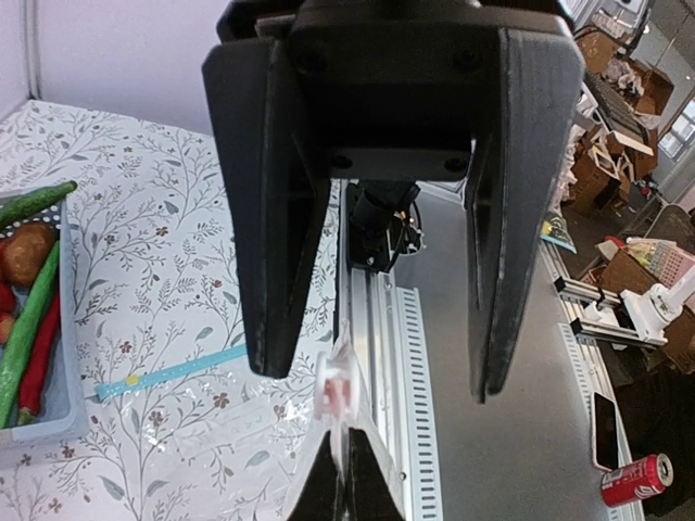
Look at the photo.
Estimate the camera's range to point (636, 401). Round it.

About 24 in.

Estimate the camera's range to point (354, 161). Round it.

About 5 in.

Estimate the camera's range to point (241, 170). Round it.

About 3 in.

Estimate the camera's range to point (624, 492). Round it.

About 14 in.

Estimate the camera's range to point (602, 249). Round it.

About 49 in.

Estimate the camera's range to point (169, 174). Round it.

About 22 in.

